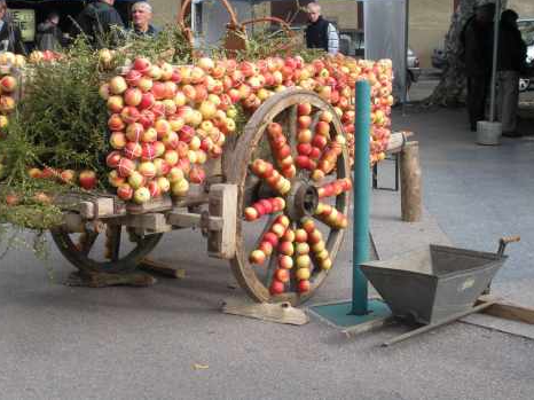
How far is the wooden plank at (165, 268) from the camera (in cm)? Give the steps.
Edges: (140, 263), (185, 275)
True size ≈ 27.9 cm
Apparent size = √((185 − 140)² + (275 − 263)²) = 47 px
Focal length ≈ 1070 px
Depth = focal length × true size / apparent size = 1070 × 27.9 / 47 = 635.2 cm
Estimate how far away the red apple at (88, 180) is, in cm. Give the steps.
Edges: (87, 169), (87, 189)
True size ≈ 9.2 cm
Apparent size = 189 − 169 = 20 px
Depth = focal length × true size / apparent size = 1070 × 9.2 / 20 = 492.2 cm
